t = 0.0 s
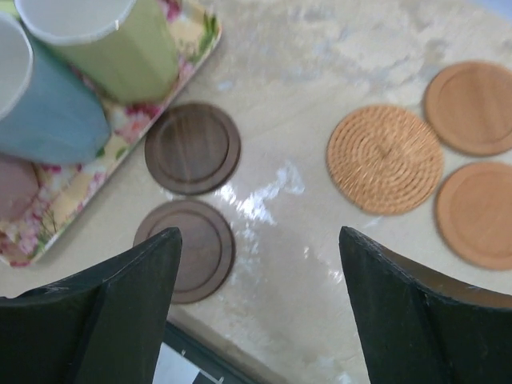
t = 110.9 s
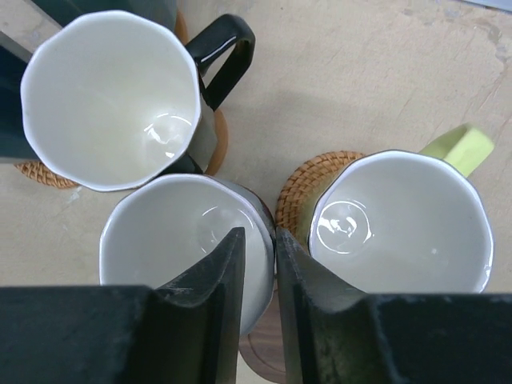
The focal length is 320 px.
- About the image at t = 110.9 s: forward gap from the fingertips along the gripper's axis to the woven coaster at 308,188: 87 mm
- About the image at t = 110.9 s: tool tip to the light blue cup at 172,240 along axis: 10 mm
